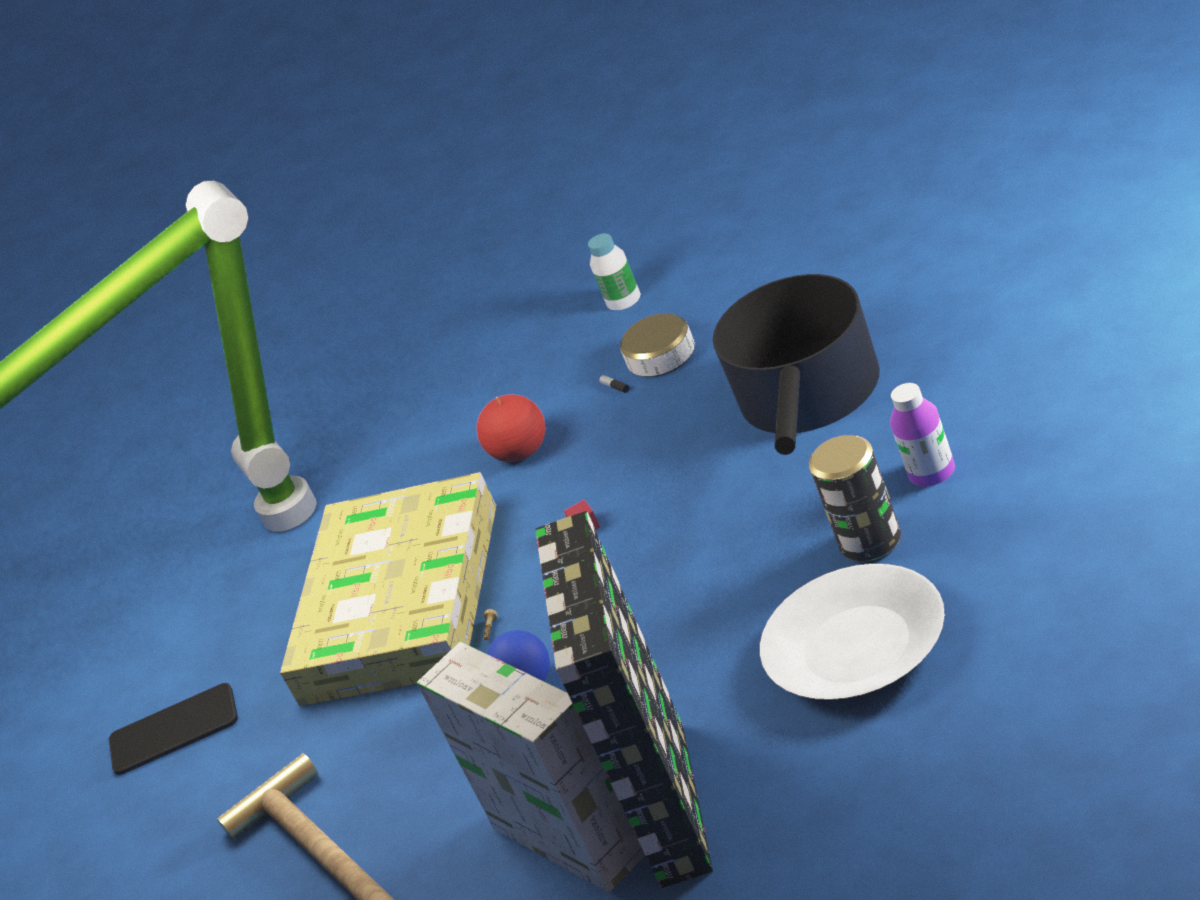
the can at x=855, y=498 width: 0.06 m
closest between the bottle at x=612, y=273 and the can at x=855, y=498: The can
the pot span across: 0.16 m
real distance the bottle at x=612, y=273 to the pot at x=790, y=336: 0.28 m
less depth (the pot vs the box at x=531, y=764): The box
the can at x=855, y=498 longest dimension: 0.13 m
